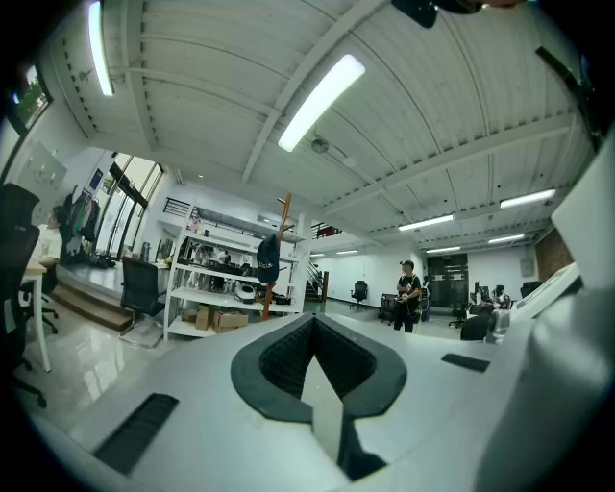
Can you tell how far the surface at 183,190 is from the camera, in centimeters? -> Around 479.3 cm.
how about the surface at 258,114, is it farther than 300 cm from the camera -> No.
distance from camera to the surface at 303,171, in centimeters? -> Around 222.8 cm.
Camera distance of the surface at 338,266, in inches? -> Around 229.6 in.
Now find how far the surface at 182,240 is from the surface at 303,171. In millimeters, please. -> Around 2024 mm.
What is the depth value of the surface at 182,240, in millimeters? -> Around 1433 mm.
